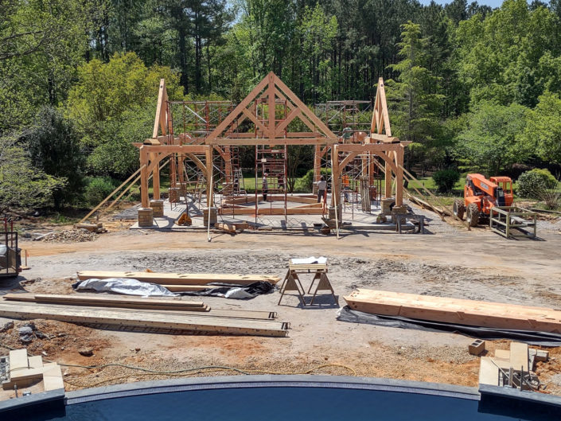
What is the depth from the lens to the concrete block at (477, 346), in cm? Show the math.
Opposite edges: (467, 347), (485, 347)
Real size parallel to the image plane ≈ 30.8 cm
Apparent size = 485 − 467 = 18 px
Focal length ≈ 580 px
Distance = focal length × real size / apparent size = 580 × 30.8 / 18 = 992.4 cm
